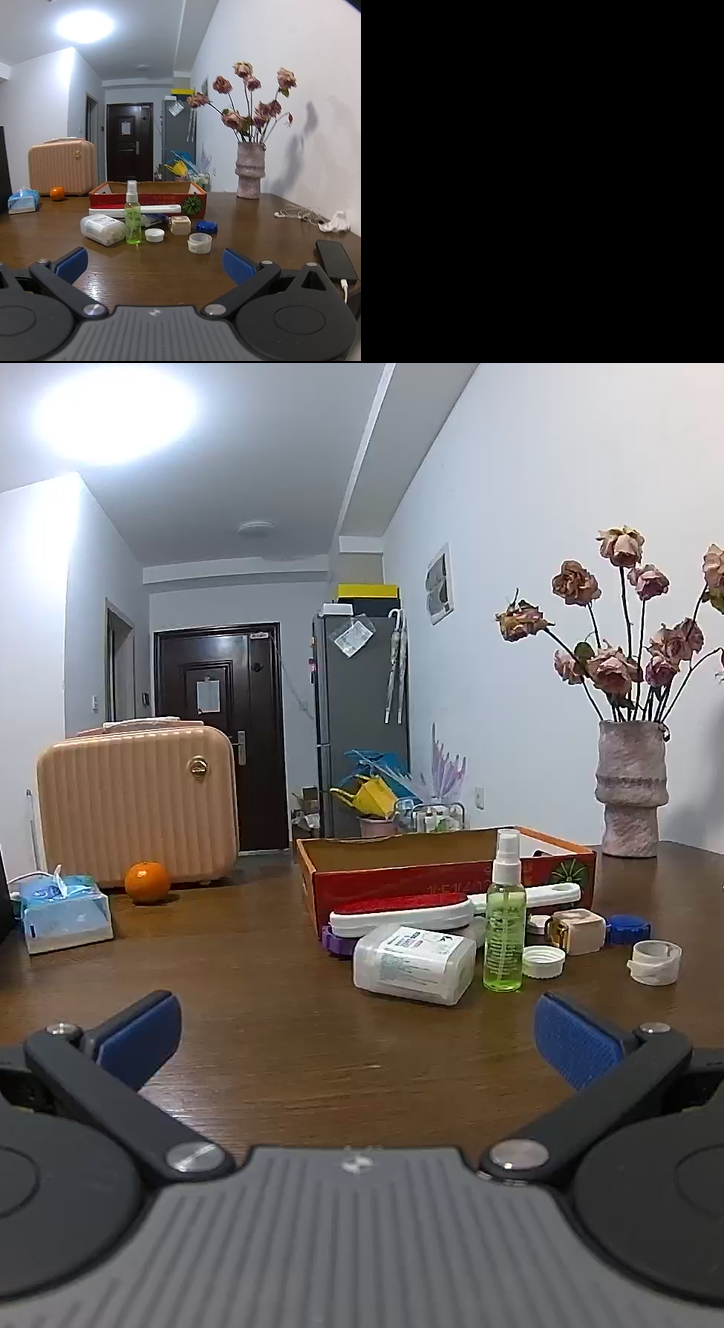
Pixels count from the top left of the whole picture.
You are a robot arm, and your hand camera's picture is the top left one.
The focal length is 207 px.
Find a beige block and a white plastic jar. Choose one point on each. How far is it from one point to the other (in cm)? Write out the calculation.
Beige block: pixel (180, 225), depth ≈ 45.9 cm
White plastic jar: pixel (102, 229), depth ≈ 39.7 cm
Gap across the image ≈ 15.9 cm
Depth gap = 45.9 − 39.7 = 6.2 cm
Total distance = √(gap across the image² + depth gap²) = √(15.9² + 6.2²) = 17.1 cm
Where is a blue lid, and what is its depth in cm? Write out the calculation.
Position in the image: (206, 227)
Opposite edges: (195, 226), (218, 229)
Size in pixels = √((218 − 195)² + (229 − 226)²) = 23 px
Actual size ≈ 5.4 cm
Distance = focal length × actual size / size in pixels = 207 × 5.4 / 23 = 48.6 cm
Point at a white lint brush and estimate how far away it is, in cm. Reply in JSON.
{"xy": [155, 210], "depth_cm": 47.6}
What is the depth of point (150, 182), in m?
0.762
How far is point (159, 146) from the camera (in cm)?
499.1
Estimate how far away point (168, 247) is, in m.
0.406
